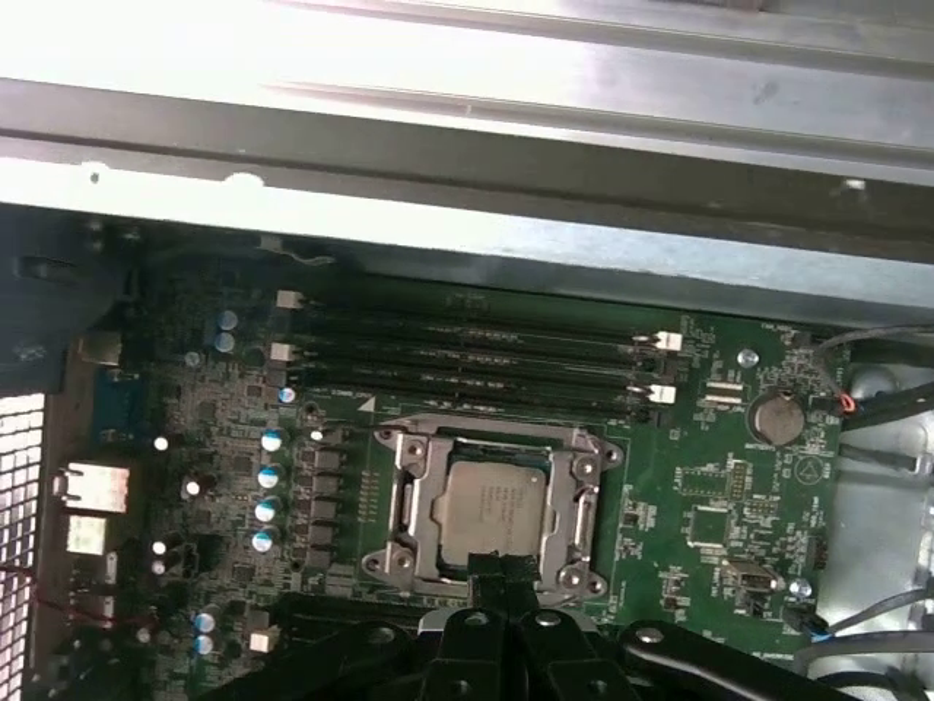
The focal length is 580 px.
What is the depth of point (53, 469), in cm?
20.9
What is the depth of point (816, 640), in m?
0.231
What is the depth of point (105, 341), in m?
0.215
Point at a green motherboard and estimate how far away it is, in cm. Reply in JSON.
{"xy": [708, 409], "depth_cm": 24.5}
